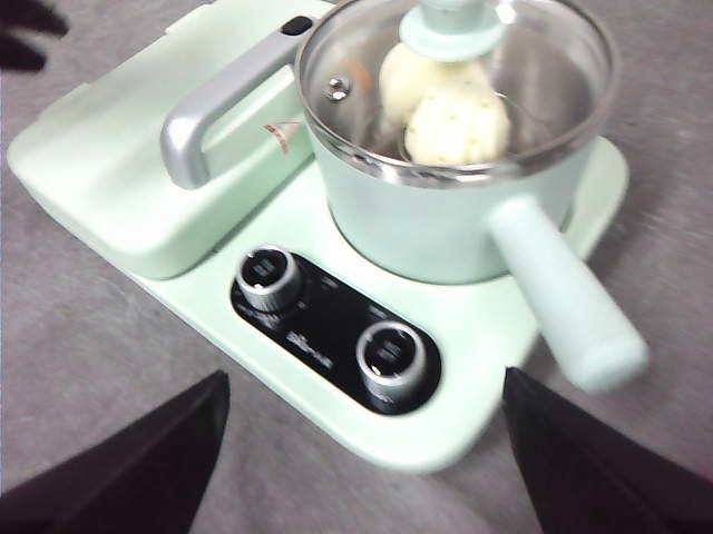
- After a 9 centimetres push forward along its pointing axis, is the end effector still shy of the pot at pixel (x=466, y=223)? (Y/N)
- Y
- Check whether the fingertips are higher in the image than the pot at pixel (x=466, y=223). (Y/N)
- N
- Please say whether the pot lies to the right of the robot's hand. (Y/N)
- Y
